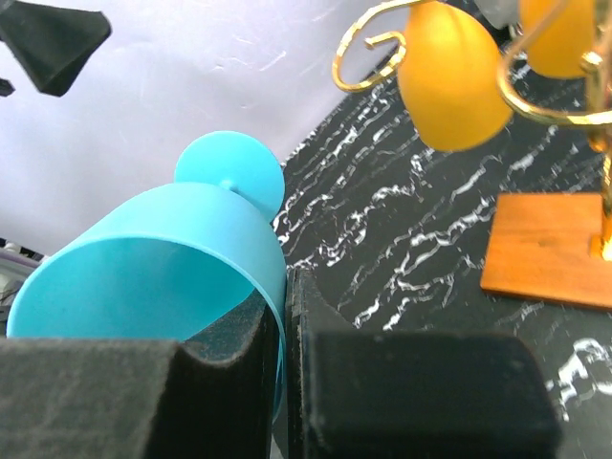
Which one is more in the foreground, pixel (415,168) or pixel (490,221)?
=> Pixel (490,221).
Depth reading at pixel (449,271)?
=> 457mm.
Depth to pixel (292,49), please.
=> 677mm.
Give the depth of pixel (135,168) relative to the camera.
=> 671mm.
